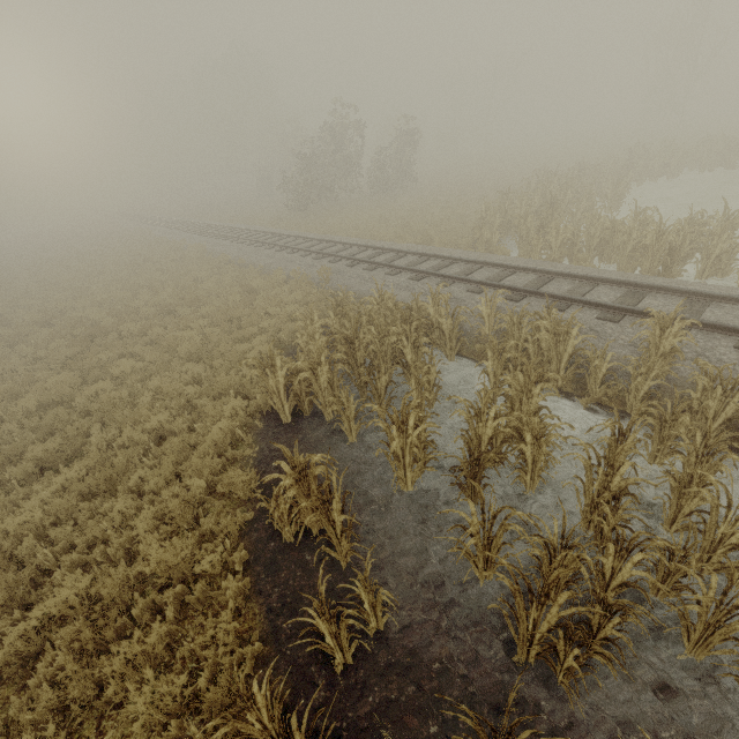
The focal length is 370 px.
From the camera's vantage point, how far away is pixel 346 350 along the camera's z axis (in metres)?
7.94

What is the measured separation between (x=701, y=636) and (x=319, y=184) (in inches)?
1351

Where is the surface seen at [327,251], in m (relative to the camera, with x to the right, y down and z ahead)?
(-2.05, -5.75, 17.95)

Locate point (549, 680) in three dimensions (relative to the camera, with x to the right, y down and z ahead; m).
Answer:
(1.94, 3.37, 4.00)

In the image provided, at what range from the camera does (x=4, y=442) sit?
9156 mm

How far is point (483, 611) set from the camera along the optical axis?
15.2 ft

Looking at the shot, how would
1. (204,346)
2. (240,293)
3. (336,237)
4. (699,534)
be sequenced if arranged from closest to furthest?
(699,534), (204,346), (240,293), (336,237)

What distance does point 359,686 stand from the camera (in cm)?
417

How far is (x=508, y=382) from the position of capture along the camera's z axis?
21.4 feet

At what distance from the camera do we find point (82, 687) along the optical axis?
425 centimetres

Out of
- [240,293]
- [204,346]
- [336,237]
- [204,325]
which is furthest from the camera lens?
[336,237]

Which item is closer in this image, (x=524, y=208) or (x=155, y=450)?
(x=155, y=450)

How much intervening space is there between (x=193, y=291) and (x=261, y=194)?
34.7 m

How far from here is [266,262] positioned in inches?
730

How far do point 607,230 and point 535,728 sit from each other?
45.2 ft

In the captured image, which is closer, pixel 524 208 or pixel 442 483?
pixel 442 483

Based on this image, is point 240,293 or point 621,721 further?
point 240,293

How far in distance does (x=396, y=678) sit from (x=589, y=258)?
14054mm

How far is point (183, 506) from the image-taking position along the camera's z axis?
610 centimetres

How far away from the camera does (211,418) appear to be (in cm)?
845

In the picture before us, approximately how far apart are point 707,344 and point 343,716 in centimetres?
874
